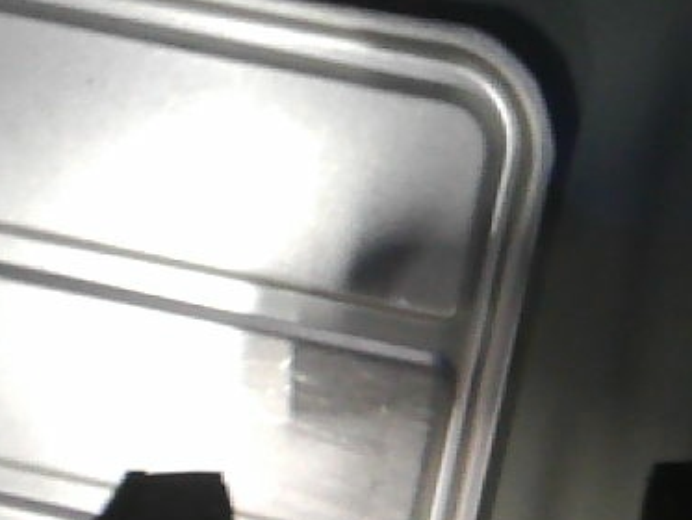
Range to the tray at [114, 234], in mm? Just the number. 164
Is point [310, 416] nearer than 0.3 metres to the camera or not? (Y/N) Y
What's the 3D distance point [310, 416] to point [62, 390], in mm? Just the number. 46
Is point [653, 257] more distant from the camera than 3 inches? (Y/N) Y
